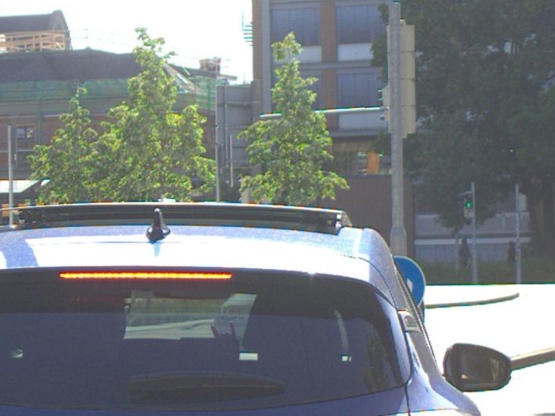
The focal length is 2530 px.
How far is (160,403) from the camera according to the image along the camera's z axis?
5.52 m

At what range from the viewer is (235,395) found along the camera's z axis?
18.2 feet

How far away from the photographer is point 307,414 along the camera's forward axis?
554cm

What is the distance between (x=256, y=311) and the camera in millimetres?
5629

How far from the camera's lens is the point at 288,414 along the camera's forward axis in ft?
18.2

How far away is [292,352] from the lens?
5.81m
